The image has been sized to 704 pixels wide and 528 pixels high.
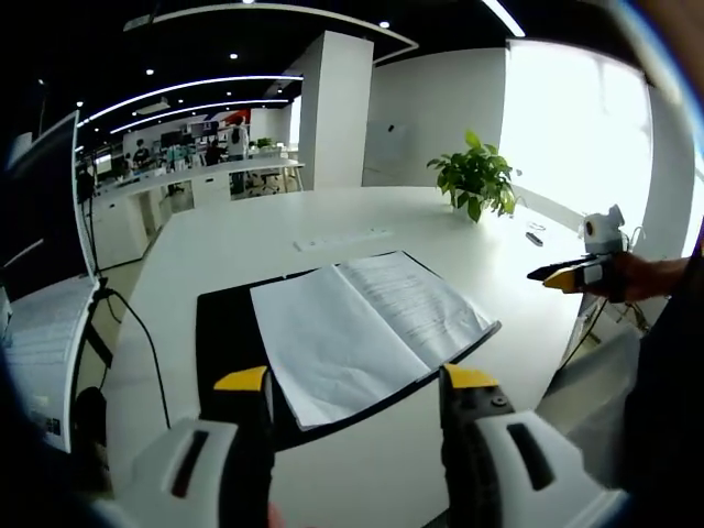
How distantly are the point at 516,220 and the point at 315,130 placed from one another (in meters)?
2.44

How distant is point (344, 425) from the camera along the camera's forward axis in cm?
21.7

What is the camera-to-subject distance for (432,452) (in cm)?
18.3

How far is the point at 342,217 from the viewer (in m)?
0.80

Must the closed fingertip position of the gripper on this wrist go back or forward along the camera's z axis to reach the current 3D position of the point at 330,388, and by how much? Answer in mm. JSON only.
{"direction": "forward", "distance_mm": 140}

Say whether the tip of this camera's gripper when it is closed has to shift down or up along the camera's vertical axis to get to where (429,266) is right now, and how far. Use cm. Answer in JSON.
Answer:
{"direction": "up", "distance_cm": 5.2}

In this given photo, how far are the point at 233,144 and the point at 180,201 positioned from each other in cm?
159.1

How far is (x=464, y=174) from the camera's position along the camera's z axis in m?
0.81

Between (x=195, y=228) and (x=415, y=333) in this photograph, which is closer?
(x=415, y=333)

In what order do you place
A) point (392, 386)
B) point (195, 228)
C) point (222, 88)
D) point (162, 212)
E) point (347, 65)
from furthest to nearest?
point (222, 88), point (162, 212), point (347, 65), point (195, 228), point (392, 386)

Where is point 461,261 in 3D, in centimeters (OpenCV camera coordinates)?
(28.4, -0.7, 57.6)

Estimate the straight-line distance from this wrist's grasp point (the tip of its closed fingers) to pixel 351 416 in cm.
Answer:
16.3

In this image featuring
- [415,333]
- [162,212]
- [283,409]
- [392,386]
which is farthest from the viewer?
[162,212]

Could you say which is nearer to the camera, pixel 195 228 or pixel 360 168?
pixel 195 228

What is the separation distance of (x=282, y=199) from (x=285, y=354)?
826 mm

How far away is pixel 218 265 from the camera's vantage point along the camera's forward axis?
1.565 ft

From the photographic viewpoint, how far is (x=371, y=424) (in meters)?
0.22

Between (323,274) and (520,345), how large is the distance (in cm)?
40.8

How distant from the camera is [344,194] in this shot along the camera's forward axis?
1.10m

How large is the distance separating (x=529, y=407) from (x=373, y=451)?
0.23 metres

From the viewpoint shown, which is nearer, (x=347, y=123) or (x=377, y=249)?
(x=377, y=249)

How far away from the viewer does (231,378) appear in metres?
0.09

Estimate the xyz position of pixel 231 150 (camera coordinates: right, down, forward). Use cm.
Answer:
(-236.7, -217.8, 360.9)

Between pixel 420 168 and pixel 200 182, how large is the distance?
273.5 cm

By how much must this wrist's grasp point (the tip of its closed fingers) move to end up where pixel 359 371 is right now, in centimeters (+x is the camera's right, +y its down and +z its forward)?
(0.2, 8.1, 16.4)

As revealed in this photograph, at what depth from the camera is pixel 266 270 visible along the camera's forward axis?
1.574ft

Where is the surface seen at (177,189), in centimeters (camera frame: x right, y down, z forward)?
(-419.8, -175.3, 410.1)
